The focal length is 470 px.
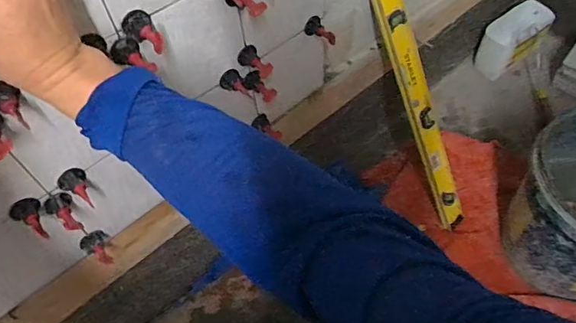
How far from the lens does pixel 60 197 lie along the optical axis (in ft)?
1.93

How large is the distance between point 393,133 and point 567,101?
20.88 inches

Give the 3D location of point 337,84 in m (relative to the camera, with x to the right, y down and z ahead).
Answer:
(0.098, -0.150, 0.907)

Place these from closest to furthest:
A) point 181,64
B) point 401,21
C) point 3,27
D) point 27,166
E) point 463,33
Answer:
1. point 3,27
2. point 27,166
3. point 181,64
4. point 401,21
5. point 463,33

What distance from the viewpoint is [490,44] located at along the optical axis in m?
1.30

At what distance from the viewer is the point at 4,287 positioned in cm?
62.0

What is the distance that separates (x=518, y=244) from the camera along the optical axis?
98.3 centimetres

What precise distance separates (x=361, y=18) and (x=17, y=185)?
23.38 inches

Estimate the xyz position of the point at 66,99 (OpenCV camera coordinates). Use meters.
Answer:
(-0.173, -0.049, 0.382)

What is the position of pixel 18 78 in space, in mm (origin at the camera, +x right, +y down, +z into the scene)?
(-201, -63, 366)

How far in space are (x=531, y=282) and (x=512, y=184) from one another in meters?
0.25

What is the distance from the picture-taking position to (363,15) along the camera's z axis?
0.83 m

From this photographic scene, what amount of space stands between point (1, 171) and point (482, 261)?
0.94m

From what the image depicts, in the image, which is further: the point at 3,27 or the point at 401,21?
the point at 401,21

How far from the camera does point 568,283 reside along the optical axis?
3.003 feet

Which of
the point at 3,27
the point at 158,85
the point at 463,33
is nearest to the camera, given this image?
the point at 3,27

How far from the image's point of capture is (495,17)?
49.51 inches

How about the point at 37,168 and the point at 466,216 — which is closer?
the point at 37,168

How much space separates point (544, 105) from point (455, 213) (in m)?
0.52

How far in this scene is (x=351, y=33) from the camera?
843 millimetres

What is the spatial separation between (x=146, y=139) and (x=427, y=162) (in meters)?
0.74

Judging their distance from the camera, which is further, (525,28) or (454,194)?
(525,28)

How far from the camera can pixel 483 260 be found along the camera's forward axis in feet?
3.42
